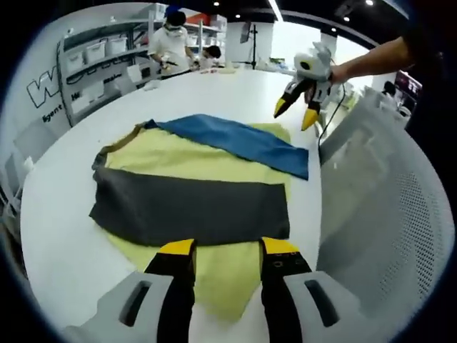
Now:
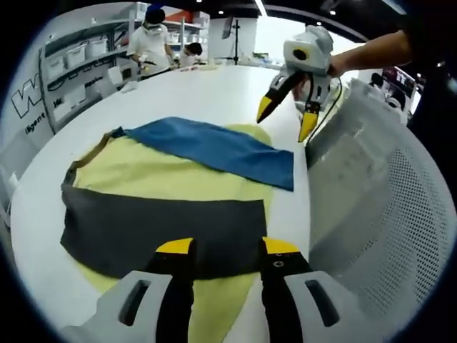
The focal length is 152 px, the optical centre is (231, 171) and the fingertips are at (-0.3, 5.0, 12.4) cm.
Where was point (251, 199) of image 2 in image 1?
[275, 183]
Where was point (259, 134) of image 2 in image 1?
[280, 133]
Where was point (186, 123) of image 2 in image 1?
[215, 120]
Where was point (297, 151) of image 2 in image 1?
[311, 148]
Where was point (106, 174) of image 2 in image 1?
[141, 158]
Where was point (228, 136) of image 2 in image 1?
[254, 133]
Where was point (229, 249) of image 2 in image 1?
[257, 220]
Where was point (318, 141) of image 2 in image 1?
[328, 143]
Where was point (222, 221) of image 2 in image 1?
[252, 198]
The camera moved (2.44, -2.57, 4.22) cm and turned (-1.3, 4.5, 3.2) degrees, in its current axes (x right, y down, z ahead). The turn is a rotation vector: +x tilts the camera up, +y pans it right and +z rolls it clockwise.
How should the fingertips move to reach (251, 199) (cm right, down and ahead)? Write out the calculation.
Match in image 1: (275, 183)
Lens distortion: small
Corrected for the turn = (275, 183) rotated by (1.3, -4.5, -3.2) degrees = (263, 177)
Parallax in y = 177 − 199 = -22 px
Pixels from centre = 177 − 171 = 6 px
Depth = (focal length × move down − pixels from centre × move ahead) ÷ parallax = (152 × (-2.57) − 6 × 4.22) ÷ (-22) = (-390.64 − 25.32) ÷ (-22) = -415.96 ÷ (-22) = 18.9 cm
Right of the camera ≈ 2.6 cm
Down from the camera ≈ 3.6 cm
From the fingertips = (right, down, depth) − fingertips = (2.6, 3.6, 18.9) − (-0.3, 5.0, 12.4) = (2.9, -1.4, 6.5) cm
If I closed now, would that point be between the fingertips? no
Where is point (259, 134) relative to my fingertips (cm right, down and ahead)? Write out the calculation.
Match in image 1: (280, 133)
Lens distortion: small
Corrected for the turn = (280, 133) rotated by (1.3, -4.5, -3.2) degrees = (265, 128)
Parallax in x = 265 − 259 = 6 px, too small to triangulate
Estimated depth ≈ 28.9 cm
Right of the camera ≈ 5.5 cm
Down from the camera ≈ -7.1 cm
From the fingertips = (right, down, depth) − fingertips = (5.5, -7.1, 28.9) − (-0.3, 5.0, 12.4) = (5.8, -12.1, 16.5) cm
If I closed now, would that point be between the fingertips? no
